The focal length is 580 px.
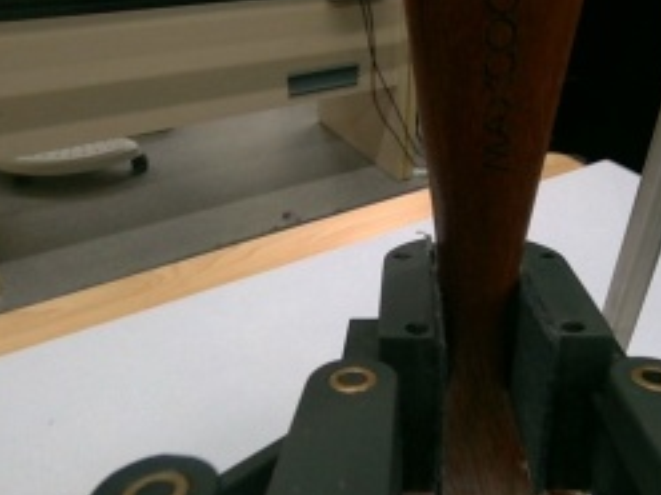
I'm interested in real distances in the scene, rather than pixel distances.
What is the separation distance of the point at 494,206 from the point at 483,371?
1.22 inches

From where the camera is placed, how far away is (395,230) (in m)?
0.552

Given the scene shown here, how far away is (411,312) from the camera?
0.082m

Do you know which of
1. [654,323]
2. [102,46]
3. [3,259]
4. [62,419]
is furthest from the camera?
[3,259]

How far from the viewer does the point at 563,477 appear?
3.10 inches

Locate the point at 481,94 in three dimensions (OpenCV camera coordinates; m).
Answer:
(0.019, -0.019, 0.071)

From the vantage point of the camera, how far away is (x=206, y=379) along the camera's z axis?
39.8 centimetres

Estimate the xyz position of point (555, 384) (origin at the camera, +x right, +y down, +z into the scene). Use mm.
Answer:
(30, 18, 74)

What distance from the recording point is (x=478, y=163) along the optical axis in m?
0.076

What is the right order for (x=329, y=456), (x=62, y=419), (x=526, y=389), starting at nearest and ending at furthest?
(x=329, y=456) → (x=526, y=389) → (x=62, y=419)

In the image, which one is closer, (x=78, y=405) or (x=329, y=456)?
(x=329, y=456)

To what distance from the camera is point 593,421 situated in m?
0.074

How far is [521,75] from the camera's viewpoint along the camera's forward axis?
6.9 centimetres

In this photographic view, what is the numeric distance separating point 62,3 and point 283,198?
3.035 ft

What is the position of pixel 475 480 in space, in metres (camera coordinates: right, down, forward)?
(0.029, 0.046, 0.111)

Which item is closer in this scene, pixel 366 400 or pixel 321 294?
pixel 366 400

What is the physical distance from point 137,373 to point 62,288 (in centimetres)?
119.3

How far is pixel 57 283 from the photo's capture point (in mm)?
1510

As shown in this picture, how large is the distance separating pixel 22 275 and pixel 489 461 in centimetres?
163.5

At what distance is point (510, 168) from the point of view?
0.076m

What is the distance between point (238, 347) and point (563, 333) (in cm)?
36.6

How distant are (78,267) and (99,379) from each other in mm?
1254

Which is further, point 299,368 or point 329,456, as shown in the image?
point 299,368
